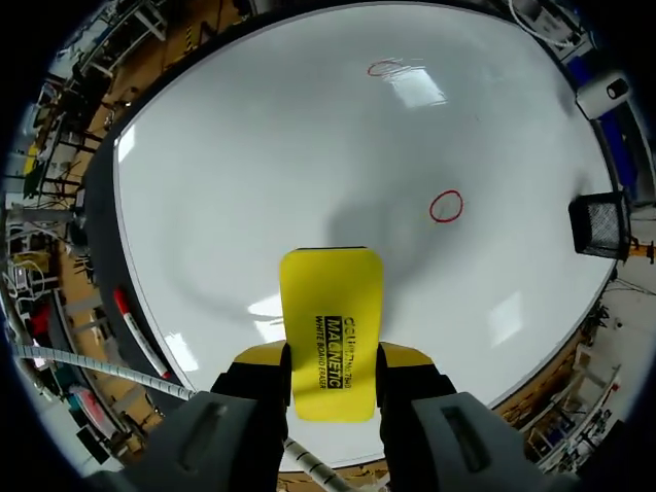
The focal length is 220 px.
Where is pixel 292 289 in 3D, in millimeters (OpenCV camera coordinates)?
(-15, 19, 93)

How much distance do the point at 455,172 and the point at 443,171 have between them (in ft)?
0.043

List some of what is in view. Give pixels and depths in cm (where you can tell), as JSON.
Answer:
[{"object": "basket", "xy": [596, 226]}, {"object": "eraser", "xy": [331, 328], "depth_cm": 9.2}]

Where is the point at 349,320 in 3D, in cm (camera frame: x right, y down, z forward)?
(0.9, 3.3, 9.1)

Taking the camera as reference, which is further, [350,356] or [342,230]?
[342,230]

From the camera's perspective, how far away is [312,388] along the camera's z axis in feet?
0.309

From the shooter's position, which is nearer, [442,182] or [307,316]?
[307,316]

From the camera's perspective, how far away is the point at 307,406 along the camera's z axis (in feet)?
0.311

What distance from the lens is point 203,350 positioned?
7.36 inches

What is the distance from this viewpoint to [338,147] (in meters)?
0.169

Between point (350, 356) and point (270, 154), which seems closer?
point (350, 356)

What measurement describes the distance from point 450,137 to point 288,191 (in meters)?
0.157

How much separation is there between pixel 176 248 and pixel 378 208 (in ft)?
0.653

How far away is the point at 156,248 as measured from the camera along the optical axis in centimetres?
18.7

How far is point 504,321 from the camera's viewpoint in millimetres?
162

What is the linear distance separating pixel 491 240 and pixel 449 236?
5.0 centimetres

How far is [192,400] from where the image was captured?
0.152 feet

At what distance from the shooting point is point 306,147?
171 millimetres
